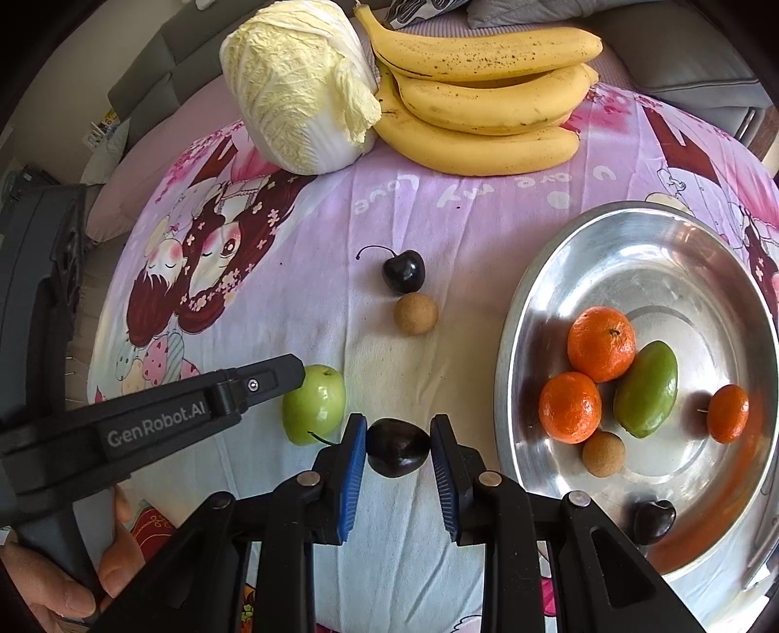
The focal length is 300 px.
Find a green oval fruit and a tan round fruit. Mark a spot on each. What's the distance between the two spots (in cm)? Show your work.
Green oval fruit: at (645, 396), depth ≈ 11.1 cm
Tan round fruit: at (415, 310), depth ≈ 17.4 cm
Gap in the image plane ≈ 12.5 cm
Depth gap = 17.4 - 11.1 = 6.3 cm
Distance = √(gap in the image plane² + depth gap²) = √(12.5² + 6.3²) = 14.0 cm
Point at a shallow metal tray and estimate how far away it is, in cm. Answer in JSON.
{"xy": [642, 275], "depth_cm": 14.8}
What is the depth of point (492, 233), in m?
0.19
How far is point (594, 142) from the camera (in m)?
0.18
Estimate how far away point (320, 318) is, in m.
0.21
